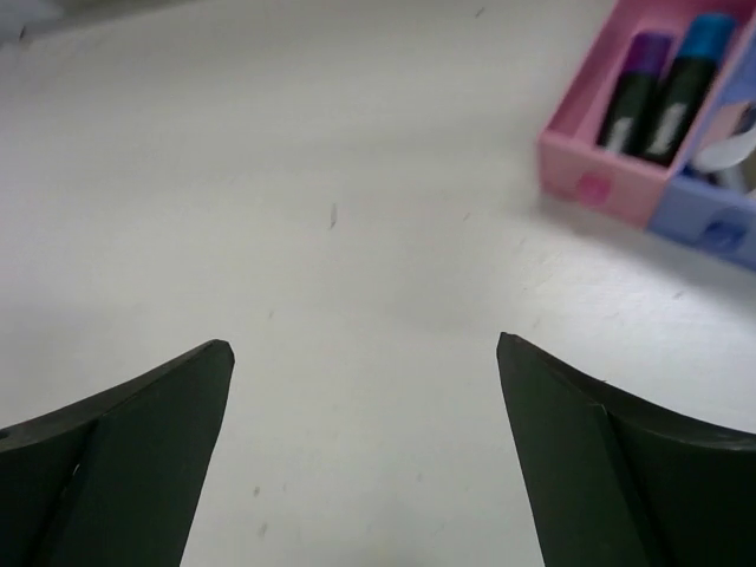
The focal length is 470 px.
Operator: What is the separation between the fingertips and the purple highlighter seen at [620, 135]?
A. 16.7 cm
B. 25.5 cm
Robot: B. 25.5 cm
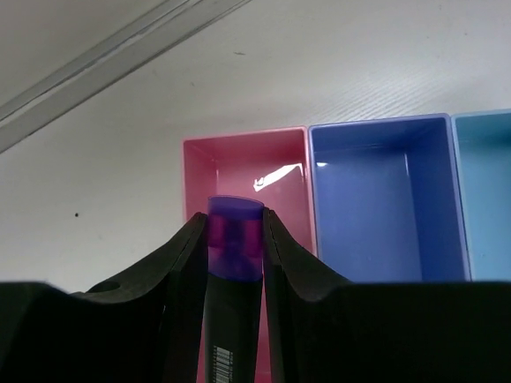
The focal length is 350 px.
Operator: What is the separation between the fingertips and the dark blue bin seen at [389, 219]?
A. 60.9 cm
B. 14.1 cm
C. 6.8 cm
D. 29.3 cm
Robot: B. 14.1 cm
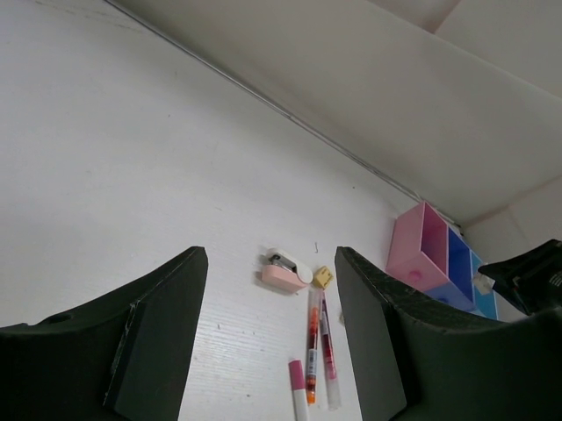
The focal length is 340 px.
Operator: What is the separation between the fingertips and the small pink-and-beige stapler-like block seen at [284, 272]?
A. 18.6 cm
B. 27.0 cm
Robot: B. 27.0 cm
